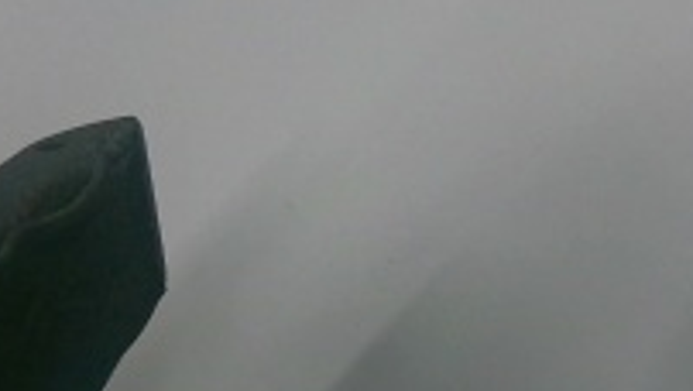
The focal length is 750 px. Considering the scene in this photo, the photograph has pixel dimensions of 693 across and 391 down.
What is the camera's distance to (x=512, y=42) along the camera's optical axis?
0.469 feet

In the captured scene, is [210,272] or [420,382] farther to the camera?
[210,272]

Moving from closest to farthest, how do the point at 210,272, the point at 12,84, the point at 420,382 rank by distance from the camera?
the point at 420,382 → the point at 210,272 → the point at 12,84

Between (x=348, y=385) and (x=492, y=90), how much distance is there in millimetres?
60

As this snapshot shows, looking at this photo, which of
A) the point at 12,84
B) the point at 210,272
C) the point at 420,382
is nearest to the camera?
the point at 420,382

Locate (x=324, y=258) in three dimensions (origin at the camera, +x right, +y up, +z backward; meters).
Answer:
(-0.003, -0.011, -0.130)

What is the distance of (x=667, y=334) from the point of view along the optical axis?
0.107 meters

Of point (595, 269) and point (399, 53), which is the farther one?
point (399, 53)

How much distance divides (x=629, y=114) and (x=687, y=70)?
0.015m

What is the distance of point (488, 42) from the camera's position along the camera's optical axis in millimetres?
144

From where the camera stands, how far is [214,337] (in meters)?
0.128

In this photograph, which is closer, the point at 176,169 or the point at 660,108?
the point at 660,108

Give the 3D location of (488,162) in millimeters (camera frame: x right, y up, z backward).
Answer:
(26, 6, -131)

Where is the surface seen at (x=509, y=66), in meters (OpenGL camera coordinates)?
(0.031, 0.025, -0.140)

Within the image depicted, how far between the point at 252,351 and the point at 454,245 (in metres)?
0.037

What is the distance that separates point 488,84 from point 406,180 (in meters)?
0.025

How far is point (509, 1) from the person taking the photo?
14.8cm

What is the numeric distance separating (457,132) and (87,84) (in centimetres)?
8.2

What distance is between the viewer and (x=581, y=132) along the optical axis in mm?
129

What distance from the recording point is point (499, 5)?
14.9 centimetres

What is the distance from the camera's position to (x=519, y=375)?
0.111 metres

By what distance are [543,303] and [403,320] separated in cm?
2.3

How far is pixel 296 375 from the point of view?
121mm
